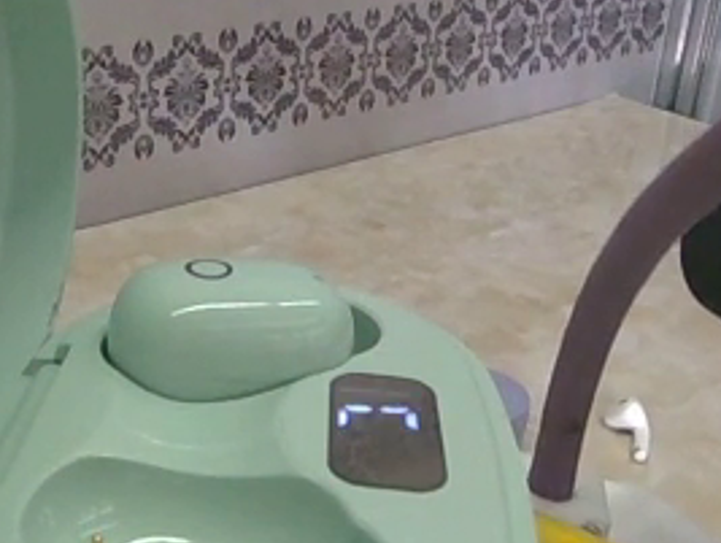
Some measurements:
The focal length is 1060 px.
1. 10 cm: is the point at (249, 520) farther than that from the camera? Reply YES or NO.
NO
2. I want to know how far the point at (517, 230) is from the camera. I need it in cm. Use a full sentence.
In this image, the depth of the point at (517, 230) is roughly 64.9 cm.
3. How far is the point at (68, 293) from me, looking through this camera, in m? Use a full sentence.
In camera coordinates, the point at (68, 293) has a depth of 0.522 m.
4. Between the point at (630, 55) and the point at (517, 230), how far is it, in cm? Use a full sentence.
From the point at (517, 230) to the point at (630, 55) it is 35.6 cm.
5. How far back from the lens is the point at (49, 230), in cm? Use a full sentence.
The estimated depth of the point at (49, 230) from the camera is 10.5 cm.
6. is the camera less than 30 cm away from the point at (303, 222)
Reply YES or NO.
NO
